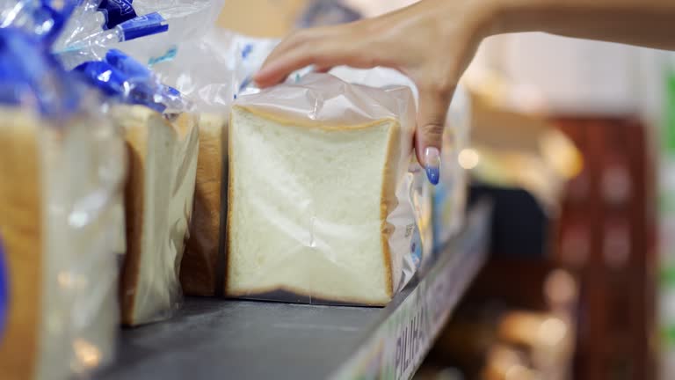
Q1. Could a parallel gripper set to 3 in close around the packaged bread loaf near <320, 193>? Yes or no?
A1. no

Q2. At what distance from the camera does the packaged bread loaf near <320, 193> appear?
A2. Looks like 65.8 cm.

